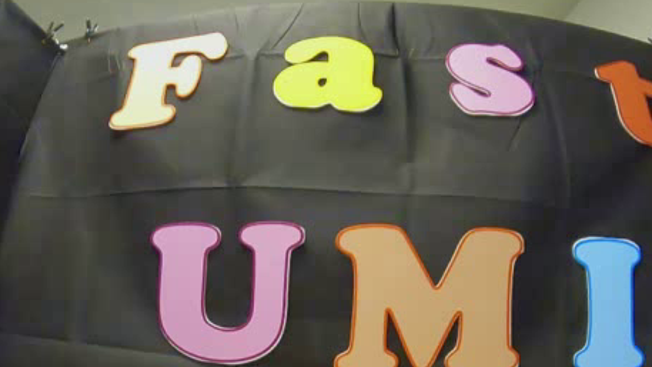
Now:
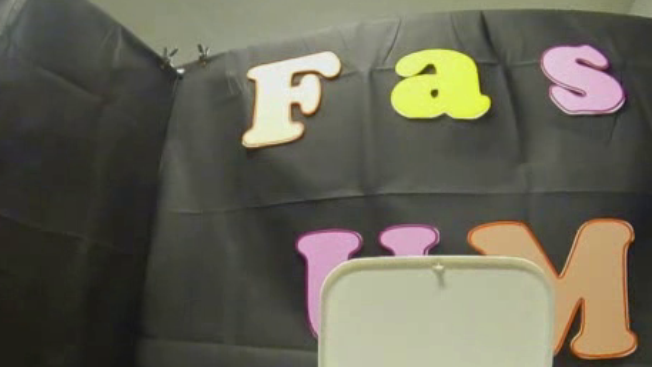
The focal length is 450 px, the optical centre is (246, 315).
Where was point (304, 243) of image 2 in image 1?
[159, 236]
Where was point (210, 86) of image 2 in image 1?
[89, 64]
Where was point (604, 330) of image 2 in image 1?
[482, 346]
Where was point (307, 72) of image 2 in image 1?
[190, 53]
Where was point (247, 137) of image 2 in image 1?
[115, 119]
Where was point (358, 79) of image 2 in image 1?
[243, 63]
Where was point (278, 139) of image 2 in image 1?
[146, 122]
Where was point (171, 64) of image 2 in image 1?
[55, 40]
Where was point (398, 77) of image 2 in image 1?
[286, 63]
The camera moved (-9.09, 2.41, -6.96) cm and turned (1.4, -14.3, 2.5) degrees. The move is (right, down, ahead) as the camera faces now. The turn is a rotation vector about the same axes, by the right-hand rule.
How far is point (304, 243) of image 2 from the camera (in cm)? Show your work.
In image 1: (159, 236)
Lens distortion: too large to triangulate
Depth by eye ≈ 96.8 cm
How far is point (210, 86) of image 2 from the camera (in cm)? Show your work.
In image 1: (89, 64)
Lens distortion: too large to triangulate
Depth by eye ≈ 111.1 cm
